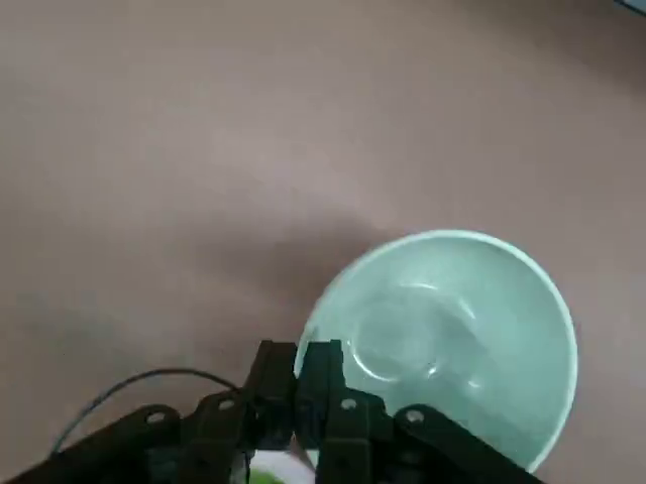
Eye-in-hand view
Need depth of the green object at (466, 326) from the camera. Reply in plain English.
About 17.7 cm.
